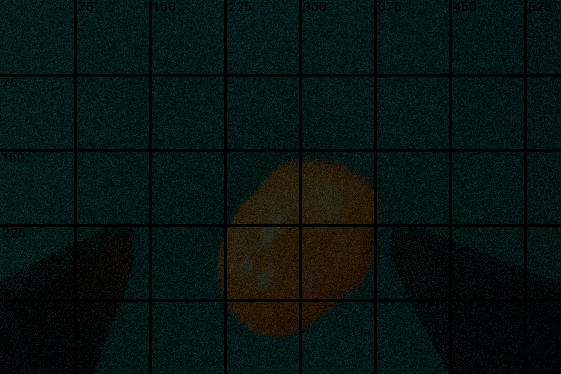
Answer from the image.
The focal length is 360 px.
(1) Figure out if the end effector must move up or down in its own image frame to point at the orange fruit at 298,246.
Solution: Down.
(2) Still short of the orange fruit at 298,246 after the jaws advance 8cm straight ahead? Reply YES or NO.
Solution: NO.
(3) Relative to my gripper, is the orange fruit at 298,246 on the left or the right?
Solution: Right.
